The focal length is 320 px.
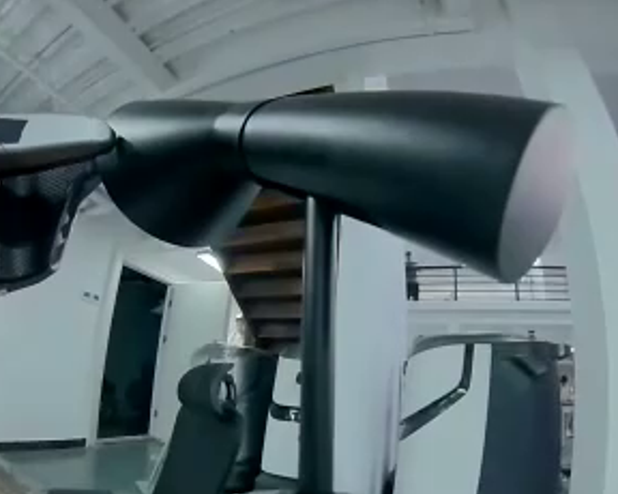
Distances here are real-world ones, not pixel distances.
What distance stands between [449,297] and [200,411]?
20.635 feet

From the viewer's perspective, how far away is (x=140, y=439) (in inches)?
119.66

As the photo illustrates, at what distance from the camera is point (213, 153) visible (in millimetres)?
158

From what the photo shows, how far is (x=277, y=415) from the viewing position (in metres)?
1.75

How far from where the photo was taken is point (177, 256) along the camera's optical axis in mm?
4002

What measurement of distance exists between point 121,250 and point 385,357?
3.00 metres

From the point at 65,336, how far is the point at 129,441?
55.28 inches

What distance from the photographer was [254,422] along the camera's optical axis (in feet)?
6.38

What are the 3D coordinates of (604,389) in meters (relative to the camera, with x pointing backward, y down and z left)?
(-0.624, 0.330, -0.797)

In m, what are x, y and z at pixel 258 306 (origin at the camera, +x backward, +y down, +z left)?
(-3.031, 0.550, 0.483)

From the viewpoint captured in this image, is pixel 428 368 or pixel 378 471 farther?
pixel 378 471

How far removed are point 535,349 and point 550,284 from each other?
630.9 cm

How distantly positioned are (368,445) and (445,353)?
568 millimetres

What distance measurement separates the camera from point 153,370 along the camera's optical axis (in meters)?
3.50

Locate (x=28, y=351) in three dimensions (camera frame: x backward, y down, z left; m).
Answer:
(-2.232, 0.761, 2.472)

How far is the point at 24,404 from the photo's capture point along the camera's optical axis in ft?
6.73

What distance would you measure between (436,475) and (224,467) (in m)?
0.86

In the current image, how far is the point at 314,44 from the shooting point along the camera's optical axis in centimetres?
157.7

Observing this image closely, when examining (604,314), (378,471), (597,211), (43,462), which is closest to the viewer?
(604,314)

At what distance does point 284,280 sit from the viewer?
9.273 ft

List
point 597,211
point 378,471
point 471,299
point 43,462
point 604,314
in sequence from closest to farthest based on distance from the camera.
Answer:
point 604,314 → point 597,211 → point 378,471 → point 43,462 → point 471,299

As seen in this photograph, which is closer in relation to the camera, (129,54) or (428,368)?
(428,368)

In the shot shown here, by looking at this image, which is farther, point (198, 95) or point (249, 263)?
point (249, 263)
